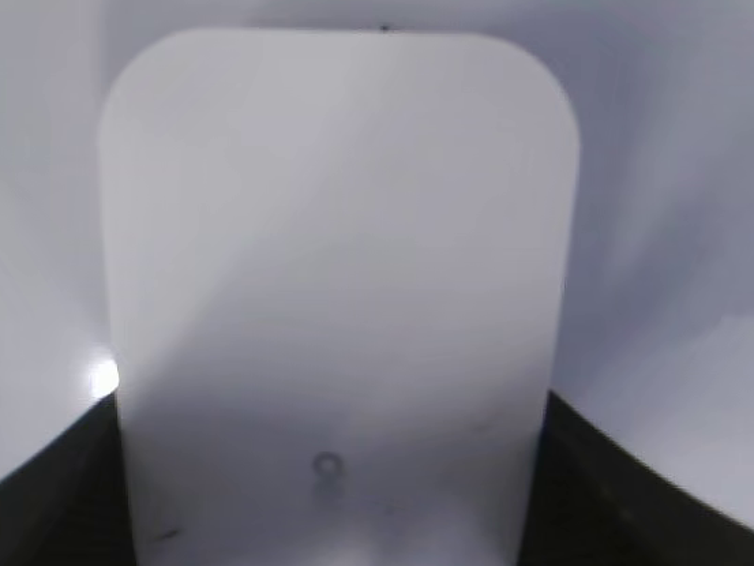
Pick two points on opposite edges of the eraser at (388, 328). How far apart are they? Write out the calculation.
Real span ≈ 6.1 cm
Edge pixels: (111, 328), (556, 328)
Span in the image = 556 - 111 = 445 px
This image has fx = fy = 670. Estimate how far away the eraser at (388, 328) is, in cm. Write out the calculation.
Distance from the camera = focal length * real span / span in the image = 670 * 6.1 / 445 = 9.2 cm
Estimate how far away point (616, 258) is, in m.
0.128
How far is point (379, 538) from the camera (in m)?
0.102
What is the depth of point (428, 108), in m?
0.084
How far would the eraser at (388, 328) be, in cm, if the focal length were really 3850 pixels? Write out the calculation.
Distance from the camera = focal length * real span / span in the image = 3850 * 6.1 / 445 = 52.8 cm
